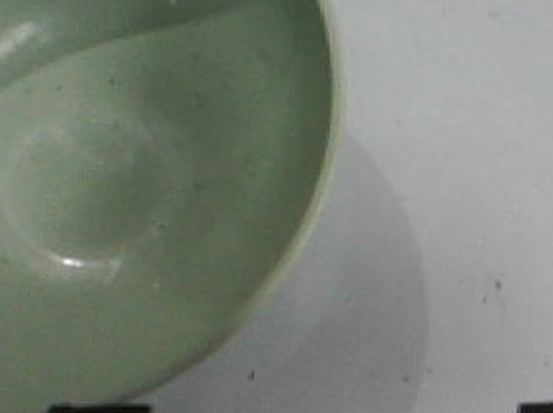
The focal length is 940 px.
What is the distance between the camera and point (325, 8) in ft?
0.69

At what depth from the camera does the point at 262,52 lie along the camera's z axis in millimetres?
243

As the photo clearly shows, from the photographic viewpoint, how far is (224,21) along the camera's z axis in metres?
0.25

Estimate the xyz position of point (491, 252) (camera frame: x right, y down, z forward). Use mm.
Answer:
(57, 12, 247)

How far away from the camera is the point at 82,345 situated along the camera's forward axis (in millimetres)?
244

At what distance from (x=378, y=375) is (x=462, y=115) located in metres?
0.07

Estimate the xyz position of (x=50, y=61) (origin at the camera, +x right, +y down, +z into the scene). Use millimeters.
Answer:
(-64, -41, 270)

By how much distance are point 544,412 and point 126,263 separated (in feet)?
0.54

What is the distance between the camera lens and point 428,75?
0.26 m

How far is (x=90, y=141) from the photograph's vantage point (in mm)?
263

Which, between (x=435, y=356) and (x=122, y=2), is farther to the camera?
(x=122, y=2)

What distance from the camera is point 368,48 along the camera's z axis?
10.37 inches

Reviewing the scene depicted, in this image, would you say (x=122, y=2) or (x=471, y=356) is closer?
(x=471, y=356)

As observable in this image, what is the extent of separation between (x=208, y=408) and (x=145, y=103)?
3.38 inches

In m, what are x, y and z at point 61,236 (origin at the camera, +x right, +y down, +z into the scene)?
(-0.058, 0.008, 0.256)

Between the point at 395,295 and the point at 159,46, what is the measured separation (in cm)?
9.6

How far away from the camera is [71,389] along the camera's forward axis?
21.7 cm

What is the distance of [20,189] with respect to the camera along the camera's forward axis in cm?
26.1

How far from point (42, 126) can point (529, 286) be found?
140 mm

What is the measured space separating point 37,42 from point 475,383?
15.4 cm

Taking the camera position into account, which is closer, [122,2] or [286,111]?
[286,111]
